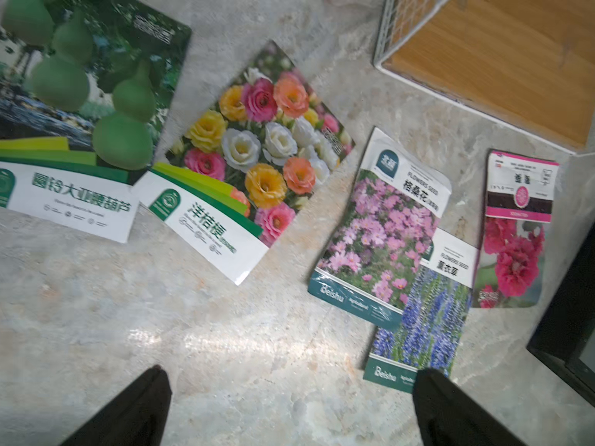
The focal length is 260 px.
Seen from the gripper's frame, the fingertips reach the mixed-rose bag at x=258, y=159 by moving 1.2 in to the left, 1.5 in up and 7.0 in forward.
To point right at the gourd bag at x=58, y=103, I need to shift 7.0 in to the left and 3.3 in up.
The pink-flower bag at x=378, y=228 is positioned to the gripper's right.
In camera coordinates, the pink-flower bag at x=378, y=228 has a depth of 10.5 in.
Counting only the direction the gripper points, the gourd bag at x=58, y=103 is ahead of the jaw tips by 6.2 in.
